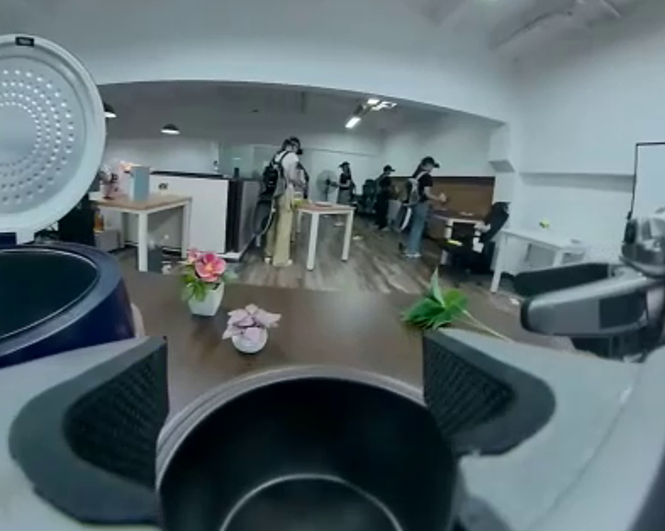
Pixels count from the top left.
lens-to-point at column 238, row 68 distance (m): 2.16
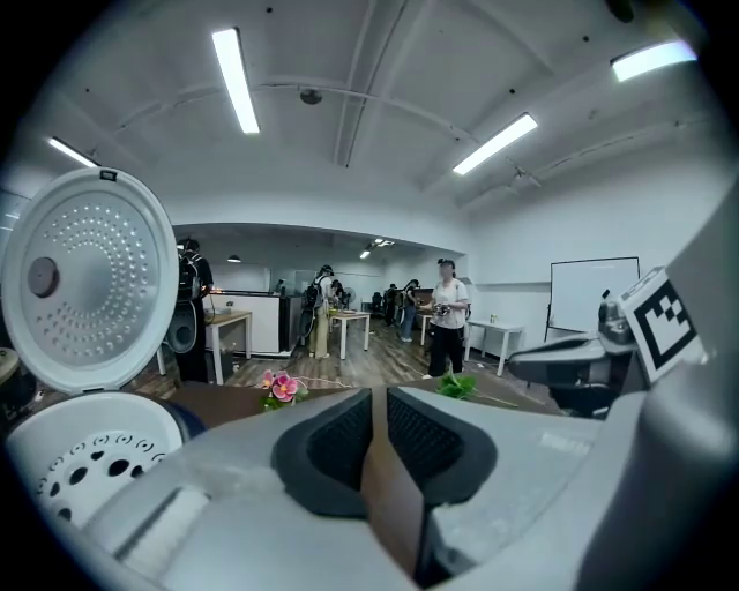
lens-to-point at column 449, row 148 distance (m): 2.00
